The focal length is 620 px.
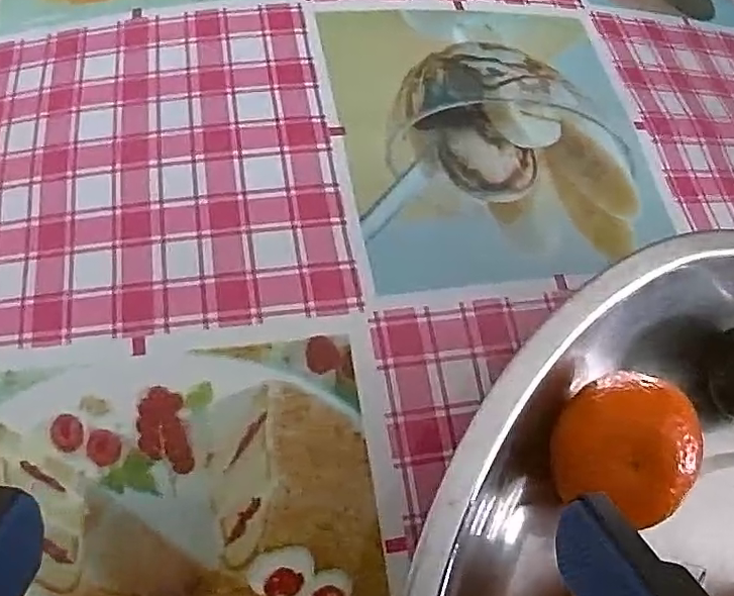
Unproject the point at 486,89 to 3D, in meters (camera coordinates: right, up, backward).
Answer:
(0.043, 0.073, -0.208)

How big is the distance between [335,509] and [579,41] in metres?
0.199

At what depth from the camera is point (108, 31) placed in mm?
196

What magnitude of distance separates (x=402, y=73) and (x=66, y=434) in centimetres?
15.7

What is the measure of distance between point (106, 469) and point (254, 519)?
0.129 feet

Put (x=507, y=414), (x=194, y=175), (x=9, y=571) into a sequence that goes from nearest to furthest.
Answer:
(x=9, y=571)
(x=507, y=414)
(x=194, y=175)

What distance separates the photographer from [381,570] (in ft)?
0.465

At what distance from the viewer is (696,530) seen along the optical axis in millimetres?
157

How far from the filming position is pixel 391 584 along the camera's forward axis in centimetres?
14.1

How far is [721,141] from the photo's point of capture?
22.2 cm

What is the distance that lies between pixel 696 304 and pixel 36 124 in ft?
0.697

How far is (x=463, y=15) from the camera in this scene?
0.221 metres

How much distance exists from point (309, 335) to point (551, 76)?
138mm

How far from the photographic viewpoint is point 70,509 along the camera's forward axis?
5.29 inches

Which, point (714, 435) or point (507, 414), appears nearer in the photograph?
point (507, 414)

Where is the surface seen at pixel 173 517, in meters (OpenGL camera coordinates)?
(-0.046, -0.054, -0.138)

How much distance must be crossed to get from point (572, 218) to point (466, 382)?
0.069m

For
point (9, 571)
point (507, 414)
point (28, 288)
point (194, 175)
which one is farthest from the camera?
point (194, 175)

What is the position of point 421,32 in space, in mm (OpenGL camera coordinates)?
(22, 97, -214)

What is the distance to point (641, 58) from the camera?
0.760 ft

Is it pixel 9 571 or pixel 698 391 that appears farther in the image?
pixel 698 391

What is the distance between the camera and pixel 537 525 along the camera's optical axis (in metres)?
0.148

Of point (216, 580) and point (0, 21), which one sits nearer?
point (216, 580)
